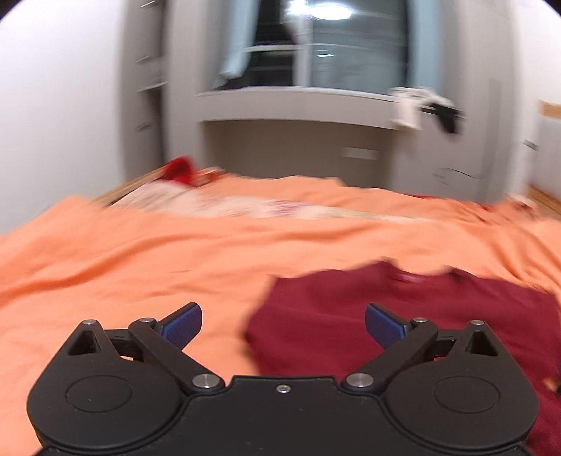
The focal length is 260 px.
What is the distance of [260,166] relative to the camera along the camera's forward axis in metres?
2.332

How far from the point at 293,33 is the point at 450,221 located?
186.6cm

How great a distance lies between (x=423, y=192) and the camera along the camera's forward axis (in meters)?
1.624

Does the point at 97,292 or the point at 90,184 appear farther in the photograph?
the point at 90,184

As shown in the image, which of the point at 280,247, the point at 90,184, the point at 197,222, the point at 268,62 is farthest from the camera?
the point at 268,62

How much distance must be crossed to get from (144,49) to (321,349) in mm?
2359

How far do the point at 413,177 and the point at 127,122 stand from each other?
214.7 centimetres

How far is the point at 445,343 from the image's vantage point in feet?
0.266

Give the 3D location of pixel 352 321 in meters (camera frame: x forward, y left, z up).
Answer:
(0.299, -0.085, -0.100)

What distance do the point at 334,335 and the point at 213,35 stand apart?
7.215 ft

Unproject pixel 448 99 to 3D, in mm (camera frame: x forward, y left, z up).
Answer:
(1515, -1289, 1096)

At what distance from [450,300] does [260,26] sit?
8.472 feet

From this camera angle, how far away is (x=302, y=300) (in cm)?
34.5

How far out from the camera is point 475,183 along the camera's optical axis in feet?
4.961

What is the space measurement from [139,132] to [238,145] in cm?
91.3

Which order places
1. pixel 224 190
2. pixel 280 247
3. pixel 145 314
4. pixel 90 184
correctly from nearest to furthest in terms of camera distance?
pixel 145 314, pixel 280 247, pixel 224 190, pixel 90 184

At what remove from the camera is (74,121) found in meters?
1.120

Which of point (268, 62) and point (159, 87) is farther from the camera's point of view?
point (268, 62)

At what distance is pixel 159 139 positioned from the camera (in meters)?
2.022

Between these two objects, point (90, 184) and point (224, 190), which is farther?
point (90, 184)

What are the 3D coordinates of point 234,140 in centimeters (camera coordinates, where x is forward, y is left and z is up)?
(224.4, 44.1, 91.0)

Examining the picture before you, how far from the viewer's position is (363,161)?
216.3 cm

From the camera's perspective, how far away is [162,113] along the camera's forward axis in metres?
1.973
